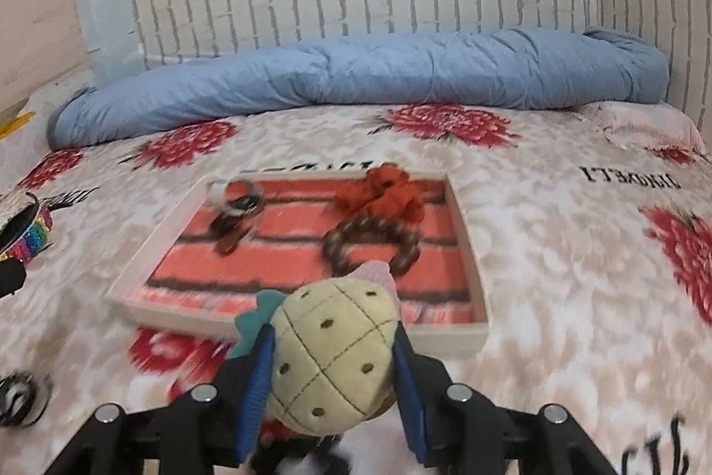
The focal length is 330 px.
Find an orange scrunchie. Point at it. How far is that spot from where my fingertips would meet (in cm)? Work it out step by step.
Where the fingertips would meet: at (332, 334), depth ≈ 12.9 cm
Orange scrunchie: at (387, 194), depth ≈ 36.1 cm
Forward = object depth − fingertip depth = 36.1 − 12.9 = 23.2 cm
Right of the fingertips ≈ 6.2 cm
Down from the fingertips ≈ -9.0 cm
Straight-line distance = √(forward² + right² + down²) = √(23.2² + 6.2² + (-9.0)²) = 25.6 cm
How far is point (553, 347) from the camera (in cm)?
21.4
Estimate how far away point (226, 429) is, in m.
0.065
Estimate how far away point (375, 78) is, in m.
0.701
